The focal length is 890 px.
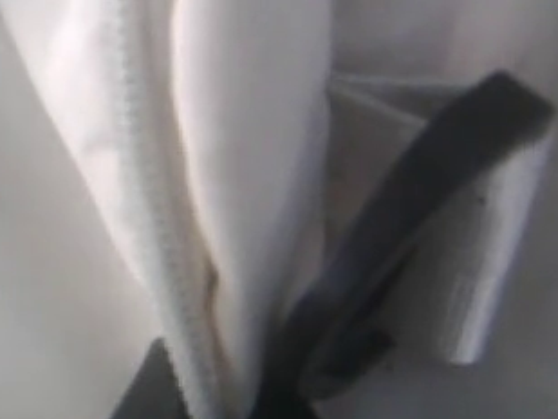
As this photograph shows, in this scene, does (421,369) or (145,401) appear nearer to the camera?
(145,401)

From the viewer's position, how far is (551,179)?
131 millimetres

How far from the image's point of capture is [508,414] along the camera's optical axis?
13.8cm

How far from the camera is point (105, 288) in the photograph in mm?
142

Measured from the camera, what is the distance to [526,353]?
13.6cm

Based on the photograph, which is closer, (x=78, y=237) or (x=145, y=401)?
(x=145, y=401)

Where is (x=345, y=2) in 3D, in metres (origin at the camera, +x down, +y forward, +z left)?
(-0.028, 0.121, -0.009)

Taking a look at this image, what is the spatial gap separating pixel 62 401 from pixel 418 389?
0.058m

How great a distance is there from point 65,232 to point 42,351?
0.021 m

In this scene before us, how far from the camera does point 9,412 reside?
14.8 cm

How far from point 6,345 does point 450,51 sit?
8.4cm

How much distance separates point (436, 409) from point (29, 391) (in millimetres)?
65

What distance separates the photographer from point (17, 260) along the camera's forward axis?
0.142m

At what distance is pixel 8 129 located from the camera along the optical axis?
138 millimetres

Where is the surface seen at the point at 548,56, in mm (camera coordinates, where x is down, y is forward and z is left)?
(-21, 126, -37)

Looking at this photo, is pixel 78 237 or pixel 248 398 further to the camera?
pixel 78 237

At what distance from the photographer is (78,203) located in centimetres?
13.9
